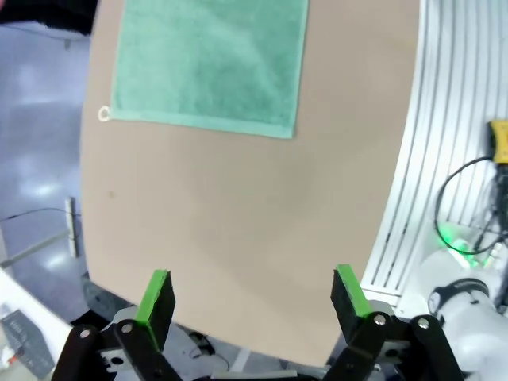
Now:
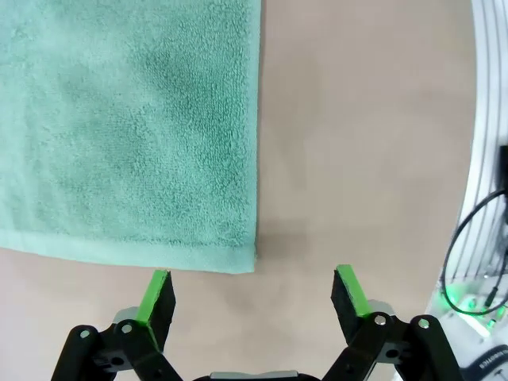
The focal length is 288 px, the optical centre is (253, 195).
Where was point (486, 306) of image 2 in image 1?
[474, 250]
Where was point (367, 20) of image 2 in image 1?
[351, 32]
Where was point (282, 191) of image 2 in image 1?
[308, 103]
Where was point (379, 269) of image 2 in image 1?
[354, 150]
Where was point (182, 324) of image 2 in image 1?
[254, 166]
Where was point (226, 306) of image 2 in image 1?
[277, 157]
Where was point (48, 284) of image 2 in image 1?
[187, 142]
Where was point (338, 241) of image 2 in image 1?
[332, 130]
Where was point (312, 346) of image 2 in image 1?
[318, 193]
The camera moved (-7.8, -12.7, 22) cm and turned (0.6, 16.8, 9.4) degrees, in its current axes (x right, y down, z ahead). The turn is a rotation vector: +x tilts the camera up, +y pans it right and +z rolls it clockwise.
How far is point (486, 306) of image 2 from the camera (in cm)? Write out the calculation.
In image 1: (474, 250)
Lens distortion: too large to triangulate
Estimated depth ≈ 32.9 cm
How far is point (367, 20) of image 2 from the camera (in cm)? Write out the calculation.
In image 1: (351, 32)
Lens distortion: too large to triangulate
Estimated depth ≈ 14.8 cm
